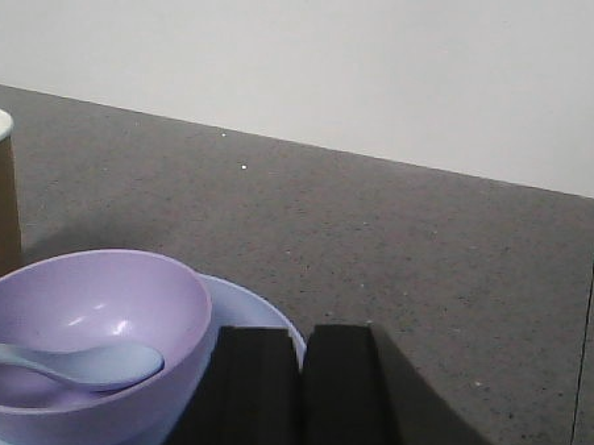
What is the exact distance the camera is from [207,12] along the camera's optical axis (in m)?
0.711

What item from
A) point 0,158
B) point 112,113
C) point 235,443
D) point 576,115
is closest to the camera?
point 235,443

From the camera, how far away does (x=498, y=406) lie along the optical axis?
378 mm

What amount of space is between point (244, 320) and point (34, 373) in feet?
0.398

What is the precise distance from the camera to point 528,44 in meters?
0.582

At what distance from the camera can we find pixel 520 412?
373mm

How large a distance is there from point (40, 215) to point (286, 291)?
24.1 centimetres

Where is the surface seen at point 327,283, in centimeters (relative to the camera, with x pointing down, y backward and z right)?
(4.5, -48.1, 2.2)

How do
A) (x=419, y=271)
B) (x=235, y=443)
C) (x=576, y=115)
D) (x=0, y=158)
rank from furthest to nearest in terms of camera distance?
(x=576, y=115) → (x=419, y=271) → (x=0, y=158) → (x=235, y=443)

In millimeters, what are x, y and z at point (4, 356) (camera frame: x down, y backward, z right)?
(65, -320, -141)

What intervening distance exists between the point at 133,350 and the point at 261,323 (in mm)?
76

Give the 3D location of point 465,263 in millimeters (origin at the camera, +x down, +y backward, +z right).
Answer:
(32, -510, 132)

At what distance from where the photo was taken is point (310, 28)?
66.6cm

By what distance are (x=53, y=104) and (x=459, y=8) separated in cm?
51.4

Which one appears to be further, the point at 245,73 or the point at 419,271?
the point at 245,73

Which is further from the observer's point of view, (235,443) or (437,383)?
(437,383)

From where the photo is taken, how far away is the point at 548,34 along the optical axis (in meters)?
0.572

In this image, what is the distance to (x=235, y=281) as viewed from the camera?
48.3 centimetres

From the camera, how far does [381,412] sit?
3.62 inches

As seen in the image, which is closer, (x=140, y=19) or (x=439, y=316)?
(x=439, y=316)

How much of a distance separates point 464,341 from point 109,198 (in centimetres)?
34.2

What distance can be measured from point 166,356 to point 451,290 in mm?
213

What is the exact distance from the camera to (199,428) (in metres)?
0.085
